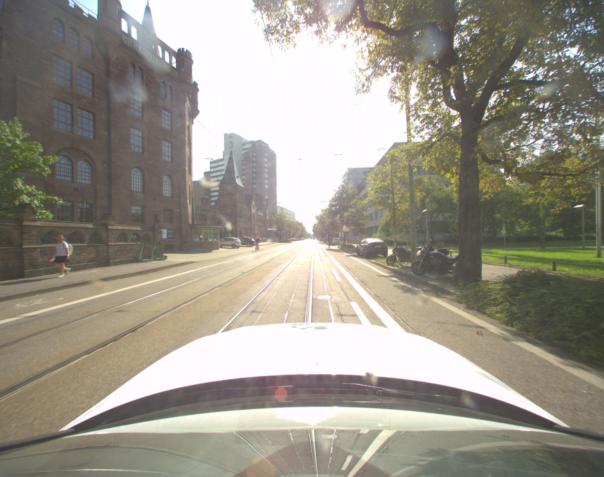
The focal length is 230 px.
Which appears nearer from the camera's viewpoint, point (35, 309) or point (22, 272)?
point (35, 309)

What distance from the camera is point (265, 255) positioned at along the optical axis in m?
20.9

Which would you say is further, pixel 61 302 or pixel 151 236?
pixel 151 236

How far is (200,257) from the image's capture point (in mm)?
19405

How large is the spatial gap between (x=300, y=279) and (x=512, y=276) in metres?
5.86

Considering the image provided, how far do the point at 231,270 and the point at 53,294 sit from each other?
18.9ft

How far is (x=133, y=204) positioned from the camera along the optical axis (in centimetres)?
2186

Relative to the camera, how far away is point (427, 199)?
2486 centimetres

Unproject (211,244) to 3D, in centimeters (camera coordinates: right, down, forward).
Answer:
(-1200, 88, 2873)

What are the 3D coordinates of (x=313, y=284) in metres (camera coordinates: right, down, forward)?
(0.23, 1.53, 7.44)

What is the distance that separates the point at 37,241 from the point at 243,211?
39440mm

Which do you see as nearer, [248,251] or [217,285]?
[217,285]

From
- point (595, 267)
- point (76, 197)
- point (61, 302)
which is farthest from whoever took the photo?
point (76, 197)

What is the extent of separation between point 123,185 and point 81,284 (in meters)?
16.9

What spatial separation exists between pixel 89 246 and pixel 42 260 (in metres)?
2.09

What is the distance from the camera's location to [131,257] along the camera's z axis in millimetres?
13757

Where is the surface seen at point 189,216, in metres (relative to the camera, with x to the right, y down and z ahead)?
(-14.09, -2.44, 27.19)

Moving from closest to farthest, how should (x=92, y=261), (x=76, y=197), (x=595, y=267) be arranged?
(x=595, y=267)
(x=92, y=261)
(x=76, y=197)

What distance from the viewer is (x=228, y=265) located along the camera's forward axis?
1333 centimetres

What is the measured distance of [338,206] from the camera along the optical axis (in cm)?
3692

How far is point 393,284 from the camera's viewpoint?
753cm

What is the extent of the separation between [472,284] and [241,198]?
149 ft

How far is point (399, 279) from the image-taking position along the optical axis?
855cm
